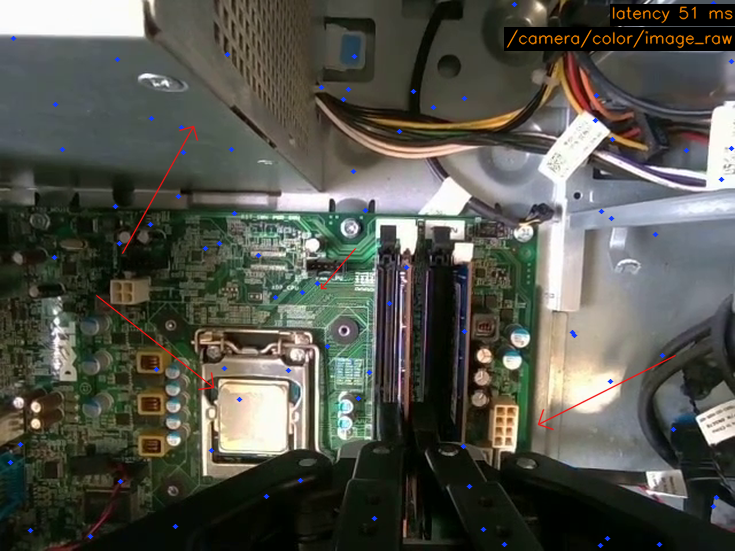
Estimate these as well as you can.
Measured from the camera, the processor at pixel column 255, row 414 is 19 centimeters away.
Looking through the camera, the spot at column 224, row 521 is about 8 centimeters away.
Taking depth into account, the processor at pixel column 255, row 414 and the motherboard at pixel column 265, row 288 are 5 centimeters apart.
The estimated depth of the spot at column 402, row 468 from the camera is 11 centimeters.
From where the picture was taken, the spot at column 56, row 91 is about 7 centimeters away.
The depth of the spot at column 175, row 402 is 19 centimeters.
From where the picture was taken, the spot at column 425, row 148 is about 19 centimeters away.
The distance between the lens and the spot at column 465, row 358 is 17 centimeters.
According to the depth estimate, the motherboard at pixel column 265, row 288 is 19 centimeters from the camera.
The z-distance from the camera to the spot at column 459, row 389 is 17 centimeters.
